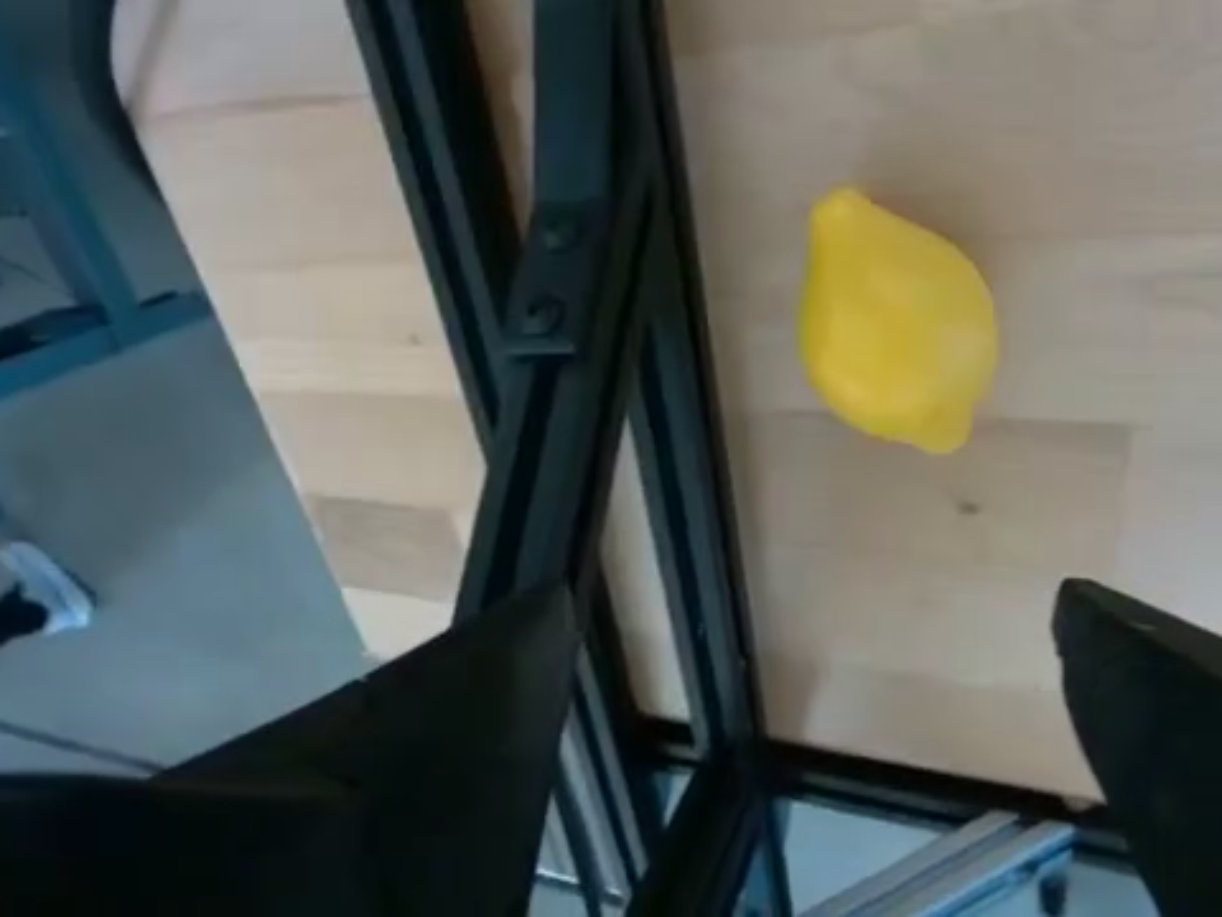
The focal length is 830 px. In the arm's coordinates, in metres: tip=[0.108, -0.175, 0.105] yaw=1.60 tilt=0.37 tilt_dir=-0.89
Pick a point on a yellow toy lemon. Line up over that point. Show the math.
Yellow toy lemon: pixel (899, 324)
Going straight down, the gripper lands at: (876, 356)
Offset right in the picture ≈ 0.003 m
Offset up in the picture ≈ 0.006 m
Picture right, in the arm's axes = (cos(yaw), sin(yaw)) = (cos(1.60), sin(1.60)) = (-0.029, 1.000)
Picture up, in the arm's axes = (-sin(yaw), cos(yaw)) = (-1.000, -0.029)
Move = offset right × picture right + offset up × picture up = 0.003 × (-0.029, 1.000) + 0.006 × (-1.000, -0.029) = (-0.006, 0.003) m
Goal = tip + move = (0.108, -0.175) + (-0.006, 0.003) = (0.102, -0.172) m
Distance to move = √((-0.006)² + 0.003²) = 0.007 m
Lined up before moving (within 0.02 m)? 0.007 < 0.02, so yes
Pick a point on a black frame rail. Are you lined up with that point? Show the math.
Black frame rail: pixel (584, 306)
Going straight down, the gripper lands at: (876, 356)
Offset right in the picture ≈ -0.058 m
Offset up in the picture ≈ 0.013 m
Picture right, in the arm's axes = (cos(yaw), sin(yaw)) = (cos(1.60), sin(1.60)) = (-0.029, 1.000)
Picture up, in the arm's axes = (-sin(yaw), cos(yaw)) = (-1.000, -0.029)
Move = offset right × picture right + offset up × picture up = -0.058 × (-0.029, 1.000) + 0.013 × (-1.000, -0.029) = (-0.011, -0.058) m
Goal = tip + move = (0.108, -0.175) + (-0.011, -0.058) = (0.097, -0.233) m
Distance to move = √((-0.011)² + (-0.058)²) = 0.059 m
Lined up (within 0.02 m)? 0.059 ≥ 0.02, so no
